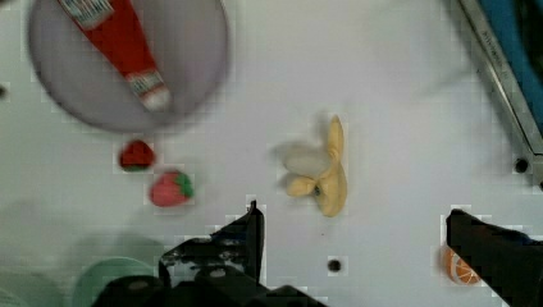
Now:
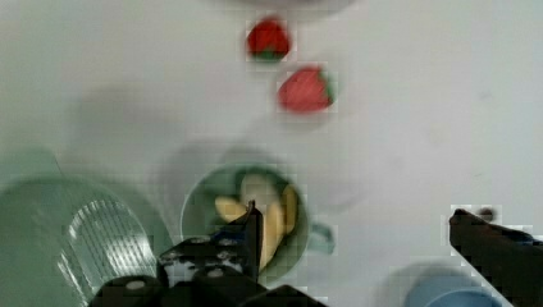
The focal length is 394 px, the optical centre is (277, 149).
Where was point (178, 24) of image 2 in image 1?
out of view
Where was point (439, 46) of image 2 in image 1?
out of view
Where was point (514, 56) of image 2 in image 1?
out of view
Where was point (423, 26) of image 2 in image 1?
out of view
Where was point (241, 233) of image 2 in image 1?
on the gripper
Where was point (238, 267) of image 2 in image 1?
on the gripper
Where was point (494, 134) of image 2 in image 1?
out of view
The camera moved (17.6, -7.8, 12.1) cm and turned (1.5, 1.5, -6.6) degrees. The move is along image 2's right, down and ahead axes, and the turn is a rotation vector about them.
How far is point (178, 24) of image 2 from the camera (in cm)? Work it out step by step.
Match in image 1: out of view, so can't triangulate
Depth by eye ≈ 42.6 cm
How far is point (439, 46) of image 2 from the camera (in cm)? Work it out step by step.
Match in image 1: out of view, so can't triangulate
Depth by eye ≈ 42.5 cm
